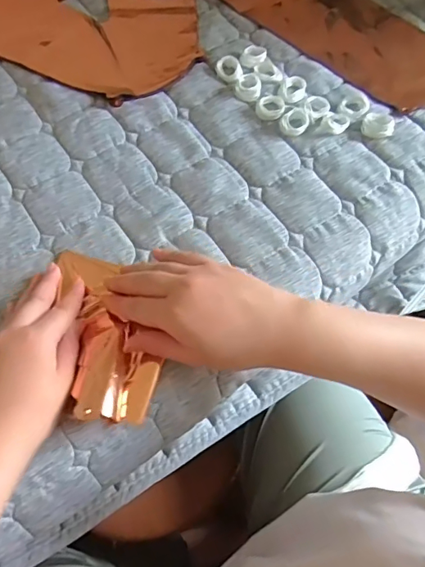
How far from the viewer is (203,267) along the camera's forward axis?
37.8 cm

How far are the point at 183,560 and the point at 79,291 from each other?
1.845 ft

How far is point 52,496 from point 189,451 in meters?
0.192

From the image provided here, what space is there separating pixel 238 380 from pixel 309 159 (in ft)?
0.762

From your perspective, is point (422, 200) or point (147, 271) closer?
point (147, 271)

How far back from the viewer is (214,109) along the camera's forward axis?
50.9cm

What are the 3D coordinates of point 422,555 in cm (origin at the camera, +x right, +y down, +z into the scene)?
(11.8, 15.3, 26.9)

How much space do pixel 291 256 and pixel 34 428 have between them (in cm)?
25.9

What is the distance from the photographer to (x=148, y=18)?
1.852 ft

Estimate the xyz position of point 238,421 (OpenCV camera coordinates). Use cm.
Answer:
(3.1, 16.3, 56.2)

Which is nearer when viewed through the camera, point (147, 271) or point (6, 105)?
point (147, 271)

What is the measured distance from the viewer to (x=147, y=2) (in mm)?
575

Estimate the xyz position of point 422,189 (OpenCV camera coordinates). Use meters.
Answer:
(0.208, -0.093, 0.473)

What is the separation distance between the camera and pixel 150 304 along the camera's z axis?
370 mm

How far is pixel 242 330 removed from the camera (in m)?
0.352

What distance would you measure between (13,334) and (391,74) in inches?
18.96

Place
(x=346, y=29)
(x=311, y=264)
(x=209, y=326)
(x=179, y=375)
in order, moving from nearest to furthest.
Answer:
1. (x=209, y=326)
2. (x=179, y=375)
3. (x=311, y=264)
4. (x=346, y=29)

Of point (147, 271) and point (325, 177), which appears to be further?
point (325, 177)

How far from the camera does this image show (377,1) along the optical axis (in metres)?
0.577

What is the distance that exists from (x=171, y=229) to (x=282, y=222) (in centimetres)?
10.6

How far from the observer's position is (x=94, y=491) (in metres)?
0.409

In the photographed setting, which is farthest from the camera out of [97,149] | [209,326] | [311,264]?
[97,149]

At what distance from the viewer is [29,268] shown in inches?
17.19
